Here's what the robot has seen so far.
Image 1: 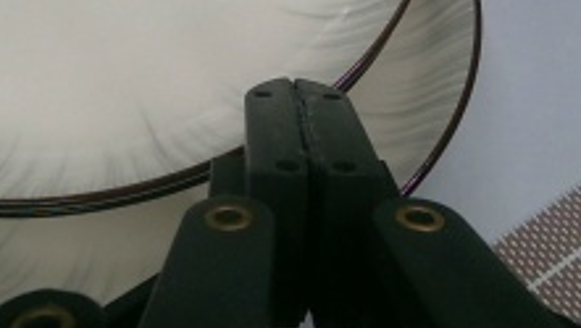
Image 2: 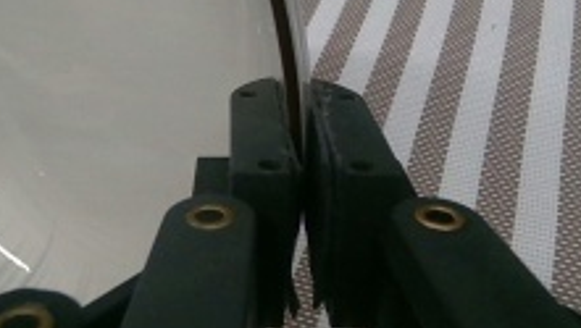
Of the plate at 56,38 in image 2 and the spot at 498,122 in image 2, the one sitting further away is the spot at 498,122 in image 2.
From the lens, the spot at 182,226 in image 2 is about 2.8 inches away.
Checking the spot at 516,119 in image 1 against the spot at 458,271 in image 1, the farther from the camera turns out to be the spot at 516,119 in image 1.
